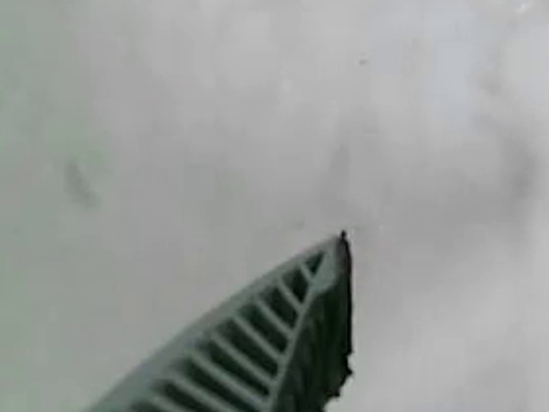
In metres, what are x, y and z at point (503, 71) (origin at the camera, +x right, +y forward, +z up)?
(0.038, 0.143, 0.022)

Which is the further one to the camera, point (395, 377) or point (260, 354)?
point (395, 377)

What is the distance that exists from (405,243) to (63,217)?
0.061 m

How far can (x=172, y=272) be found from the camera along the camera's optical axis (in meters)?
0.160

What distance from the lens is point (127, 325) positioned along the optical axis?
0.163 metres

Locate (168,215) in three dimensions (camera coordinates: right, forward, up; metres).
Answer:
(-0.018, 0.159, -0.001)

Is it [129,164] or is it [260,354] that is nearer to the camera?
[260,354]

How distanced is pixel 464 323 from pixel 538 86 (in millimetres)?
41

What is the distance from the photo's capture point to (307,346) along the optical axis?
10.4 cm

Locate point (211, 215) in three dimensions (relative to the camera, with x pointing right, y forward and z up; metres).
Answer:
(-0.011, 0.157, -0.002)

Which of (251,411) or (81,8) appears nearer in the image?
(251,411)

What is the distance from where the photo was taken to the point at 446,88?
0.145 meters

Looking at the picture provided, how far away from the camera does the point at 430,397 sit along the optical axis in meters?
0.150

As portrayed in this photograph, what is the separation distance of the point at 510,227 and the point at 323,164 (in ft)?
0.109

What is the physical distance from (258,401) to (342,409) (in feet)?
0.206

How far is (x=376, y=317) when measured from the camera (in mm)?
151

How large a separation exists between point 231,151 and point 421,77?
0.115 feet

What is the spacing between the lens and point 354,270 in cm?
15.2

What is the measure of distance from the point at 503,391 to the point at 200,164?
6.3 centimetres

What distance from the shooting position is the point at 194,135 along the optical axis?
0.514ft

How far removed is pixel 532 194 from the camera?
0.144m
